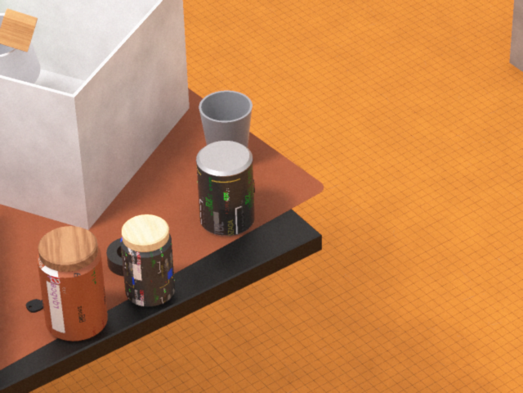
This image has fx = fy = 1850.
Question: Range to the block @ (x=17, y=29) in meters? Tell me briefly.
Answer: Approximately 2.52 meters.

Question: Compute the depth of the spot at pixel (x=56, y=81) in camera coordinates. (in meters) Tell me briefly.
Answer: Roughly 2.75 meters.

Question: How far away does the spot at pixel (x=90, y=169) sit from the point where this was shot in meters? Tell me briefly.
Answer: About 2.45 meters from the camera.

Question: Are the camera and the jar @ (x=72, y=283) less than 1.3 meters apart? (yes/no)
Answer: No.

Question: Please report the distance between the lens and the cup @ (x=226, y=117). (in meters) Tell me briefly.
Answer: Estimated at 2.59 meters.

Question: Need depth of the can @ (x=225, y=188) from the camera. (in meters) Answer in a sentence.
Answer: It's roughly 2.42 meters from the lens.

